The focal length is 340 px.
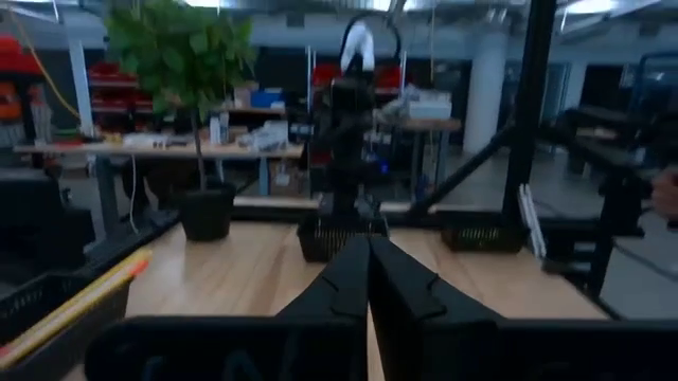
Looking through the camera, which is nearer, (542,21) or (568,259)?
(542,21)

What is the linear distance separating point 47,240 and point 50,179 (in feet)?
1.181

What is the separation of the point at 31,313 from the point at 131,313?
100 mm

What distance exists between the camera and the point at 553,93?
4458mm

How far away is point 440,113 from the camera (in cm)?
247.5

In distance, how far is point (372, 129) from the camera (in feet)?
1.820

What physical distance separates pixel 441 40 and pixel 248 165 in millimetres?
2837

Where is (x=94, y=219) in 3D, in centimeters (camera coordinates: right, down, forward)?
(-205.2, 21.3, 283.2)

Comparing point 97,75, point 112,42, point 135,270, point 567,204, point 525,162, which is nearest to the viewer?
point 135,270

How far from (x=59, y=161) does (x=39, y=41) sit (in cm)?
258.5

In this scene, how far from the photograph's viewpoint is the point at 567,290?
20.12 inches

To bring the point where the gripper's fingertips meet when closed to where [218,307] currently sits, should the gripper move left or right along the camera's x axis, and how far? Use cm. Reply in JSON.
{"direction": "left", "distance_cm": 17.3}

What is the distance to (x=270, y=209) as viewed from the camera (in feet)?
2.661

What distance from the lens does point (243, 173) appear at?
406.8cm

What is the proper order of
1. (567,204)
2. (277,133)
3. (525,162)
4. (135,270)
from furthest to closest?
1. (567,204)
2. (277,133)
3. (525,162)
4. (135,270)

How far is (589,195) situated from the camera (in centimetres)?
379.5

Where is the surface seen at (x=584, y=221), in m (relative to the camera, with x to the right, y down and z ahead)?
(0.540, 0.062, 0.756)

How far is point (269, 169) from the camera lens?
2639 mm

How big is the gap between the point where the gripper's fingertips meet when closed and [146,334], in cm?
8.1

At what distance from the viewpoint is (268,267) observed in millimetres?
569

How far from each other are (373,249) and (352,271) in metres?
0.016

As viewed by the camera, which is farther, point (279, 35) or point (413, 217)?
point (279, 35)

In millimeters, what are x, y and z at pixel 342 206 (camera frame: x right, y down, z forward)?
(3, 28, 750)

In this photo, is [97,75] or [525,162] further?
[97,75]

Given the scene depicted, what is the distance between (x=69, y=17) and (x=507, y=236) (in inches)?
221.93

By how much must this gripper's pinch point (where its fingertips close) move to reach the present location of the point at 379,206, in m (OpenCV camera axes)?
(0.082, 0.012, 0.716)

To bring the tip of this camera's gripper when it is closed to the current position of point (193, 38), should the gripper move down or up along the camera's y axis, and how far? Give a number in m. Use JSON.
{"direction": "up", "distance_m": 0.249}
